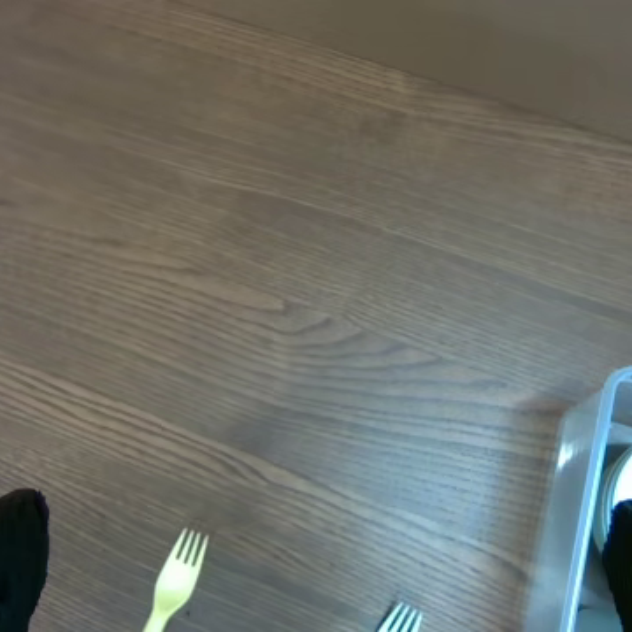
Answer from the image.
**From the camera's view, to which side is the gripper displaced from the fork at column 179, row 571, left or right?
[1] left
[2] right**
[2] right

**From the camera's view, does the fork at column 179, row 571 add to the count of things on the gripper's left side?
[1] yes
[2] no**
[1] yes

